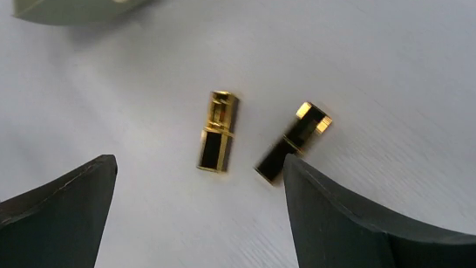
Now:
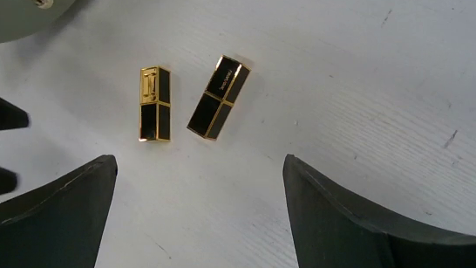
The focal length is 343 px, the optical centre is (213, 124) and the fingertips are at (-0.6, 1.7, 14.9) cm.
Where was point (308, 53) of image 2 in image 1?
[401, 122]
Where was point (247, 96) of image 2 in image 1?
[324, 150]
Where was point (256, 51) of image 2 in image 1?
[344, 105]
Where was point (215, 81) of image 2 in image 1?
[297, 129]
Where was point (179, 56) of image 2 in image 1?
[254, 86]
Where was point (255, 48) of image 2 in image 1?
[343, 101]
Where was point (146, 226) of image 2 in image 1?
[183, 255]
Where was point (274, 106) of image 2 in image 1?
[352, 167]
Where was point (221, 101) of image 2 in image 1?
[297, 149]
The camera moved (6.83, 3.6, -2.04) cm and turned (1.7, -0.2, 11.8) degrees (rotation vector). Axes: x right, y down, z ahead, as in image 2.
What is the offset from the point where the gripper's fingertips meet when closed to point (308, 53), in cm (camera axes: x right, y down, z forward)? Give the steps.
In image 1: (401, 122)
Lens distortion: small
Without the rotation = (401, 122) rotated by (-1.7, 0.2, -11.8) degrees = (399, 94)
Parallax in x = 399 - 308 = 91 px
Pixels from centre = 399 - 213 = 186 px
Depth = (focal length * move right - pixels from centre * move ahead) / parallax = (343 * 6.83 - 186 * (-2.04)) / 91 = (2342.69 - (-379.44)) / 91 = 2722.13 / 91 = 29.9 cm
Right of the camera = (x - centre x) * depth / focal length = (308 - 213) * 29.9 / 343 = 8.3 cm
Down from the camera = (y - centre y) * depth / focal length = (53 - 124) * 29.9 / 343 = -6.2 cm
From the fingertips = (right, down, depth) - fingertips = (8.3, -6.2, 29.9) - (-0.6, 1.7, 14.9) = (8.9, -7.9, 15.0) cm
Would closing now pinch that exact spot? no
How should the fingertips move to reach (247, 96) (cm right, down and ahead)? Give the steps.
In image 1: (324, 150)
Lens distortion: small
Without the rotation = (324, 150) rotated by (-1.7, 0.2, -11.8) degrees = (330, 137)
Parallax in x = 330 - 247 = 83 px
Pixels from centre = 330 - 213 = 117 px
Depth = (focal length * move right - pixels from centre * move ahead) / parallax = (343 * 6.83 - 117 * (-2.04)) / 83 = (2342.69 - (-238.68)) / 83 = 2581.37 / 83 = 31.1 cm
Right of the camera = (x - centre x) * depth / focal length = (247 - 213) * 31.1 / 343 = 3.1 cm
Down from the camera = (y - centre y) * depth / focal length = (96 - 124) * 31.1 / 343 = -2.5 cm
From the fingertips = (right, down, depth) - fingertips = (3.1, -2.5, 31.1) - (-0.6, 1.7, 14.9) = (3.7, -4.2, 16.2) cm
Would closing now pinch that exact spot? no
